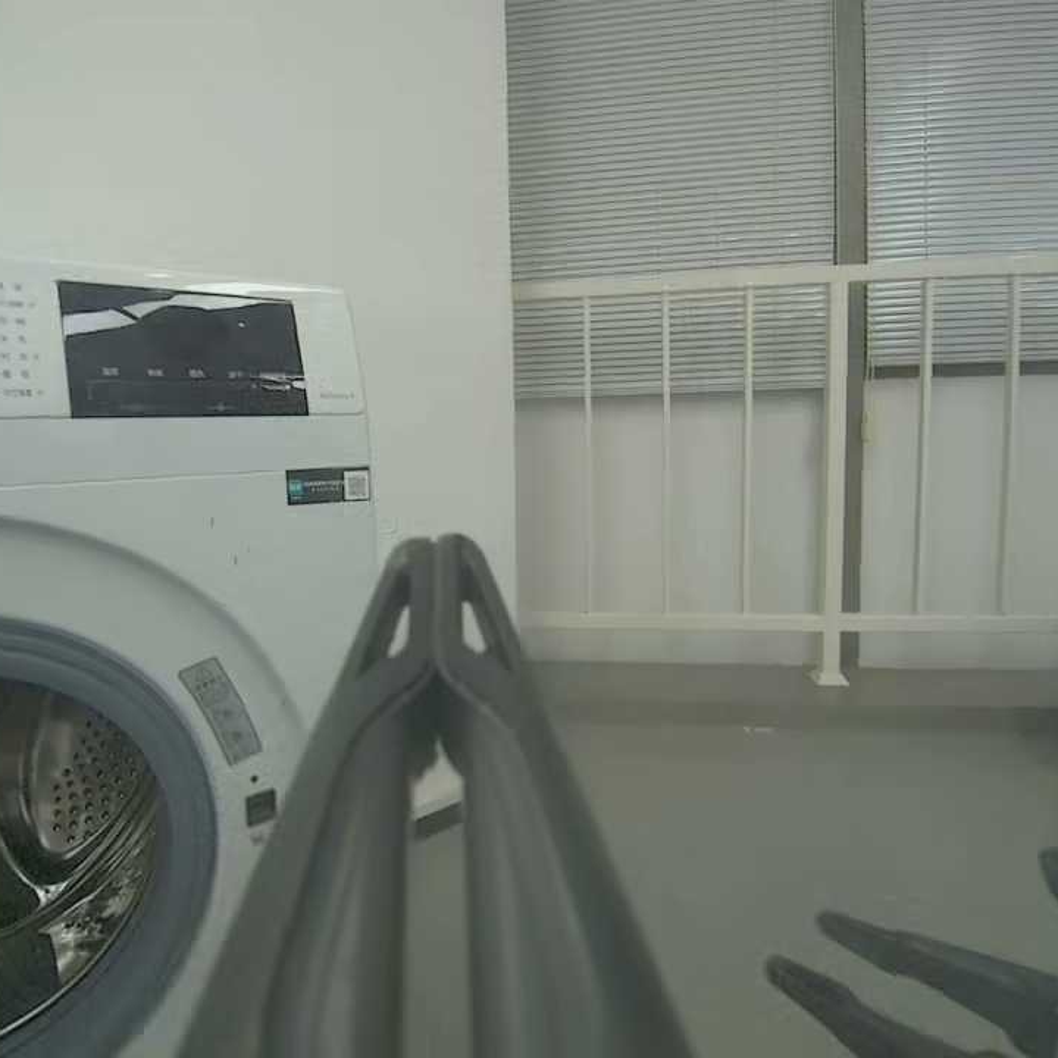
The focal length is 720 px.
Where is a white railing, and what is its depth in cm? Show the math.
Location: (992, 622)
Edges: (962, 257), (972, 632)
Apparent span = √((972 − 962)² + (632 − 257)²) = 375 px
Physical span ≈ 99.7 cm
Distance = focal length × physical span / apparent span = 720 × 99.7 / 375 = 191.4 cm
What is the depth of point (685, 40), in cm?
184.1
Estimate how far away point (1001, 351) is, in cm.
183.3
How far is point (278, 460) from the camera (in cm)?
50.7
